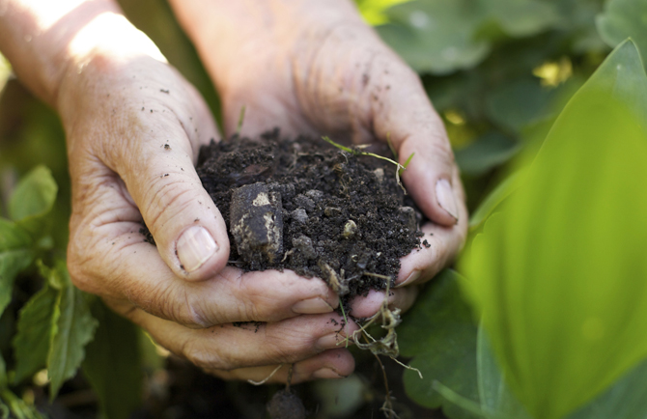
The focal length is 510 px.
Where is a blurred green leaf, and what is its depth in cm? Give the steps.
Position in the image: (69, 334)
Opposite edges: (52, 399), (64, 264)
Apparent size = √((64 - 52)² + (399 - 264)²) = 136 px
Actual size ≈ 6.0 cm
Distance from the camera = focal length · actual size / apparent size = 510 · 6.0 / 136 = 22.5 cm
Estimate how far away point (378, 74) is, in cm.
24.7
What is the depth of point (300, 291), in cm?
17.4
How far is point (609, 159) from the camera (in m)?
0.10
